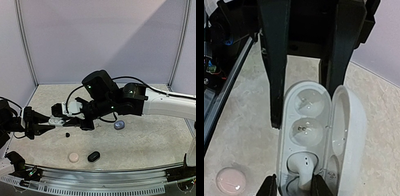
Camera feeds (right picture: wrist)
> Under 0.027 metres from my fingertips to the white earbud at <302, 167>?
yes
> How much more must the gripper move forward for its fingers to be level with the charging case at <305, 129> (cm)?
1.6 centimetres
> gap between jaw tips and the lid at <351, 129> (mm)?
43 millimetres
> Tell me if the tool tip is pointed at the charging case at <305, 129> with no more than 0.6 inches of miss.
no
